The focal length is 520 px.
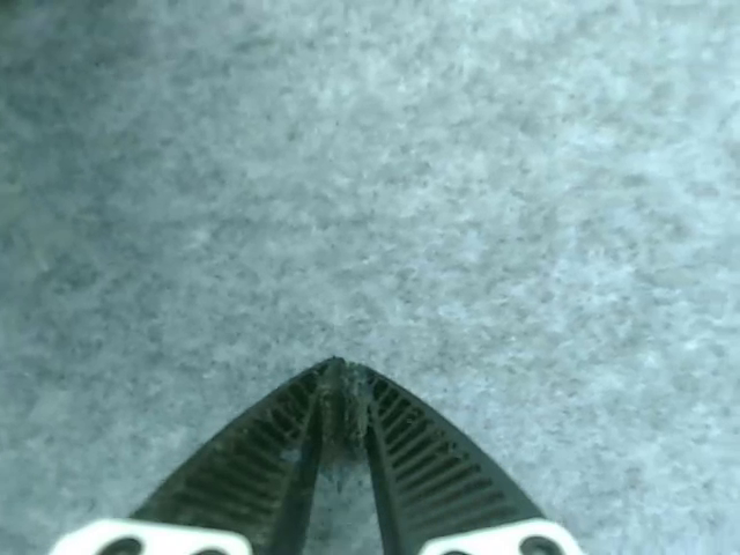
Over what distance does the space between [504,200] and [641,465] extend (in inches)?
2.63

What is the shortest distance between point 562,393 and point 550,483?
20mm

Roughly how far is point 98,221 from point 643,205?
123mm

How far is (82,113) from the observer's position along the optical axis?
4.74 inches

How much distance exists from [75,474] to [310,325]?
6.4 cm

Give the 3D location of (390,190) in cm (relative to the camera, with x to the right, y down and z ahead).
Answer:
(0.2, -2.0, 11.9)

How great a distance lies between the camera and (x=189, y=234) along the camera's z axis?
120 mm

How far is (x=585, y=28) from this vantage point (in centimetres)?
11.8

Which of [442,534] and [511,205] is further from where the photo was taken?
[511,205]

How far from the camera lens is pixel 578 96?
0.386 feet

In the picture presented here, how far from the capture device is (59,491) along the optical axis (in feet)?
0.39

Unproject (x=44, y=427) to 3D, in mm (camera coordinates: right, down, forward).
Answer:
(-78, 34, 120)

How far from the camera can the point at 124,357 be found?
12.0 centimetres

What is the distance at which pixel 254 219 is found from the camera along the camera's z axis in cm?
11.9

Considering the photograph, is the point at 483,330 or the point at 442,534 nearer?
the point at 442,534

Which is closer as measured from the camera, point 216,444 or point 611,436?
point 216,444

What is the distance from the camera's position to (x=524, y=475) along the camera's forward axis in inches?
4.66

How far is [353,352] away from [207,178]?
0.170 ft

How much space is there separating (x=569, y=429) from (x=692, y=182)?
0.203ft

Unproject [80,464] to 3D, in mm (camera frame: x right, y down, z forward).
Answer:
(-69, 43, 120)

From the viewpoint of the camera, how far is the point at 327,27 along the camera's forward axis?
0.389 feet
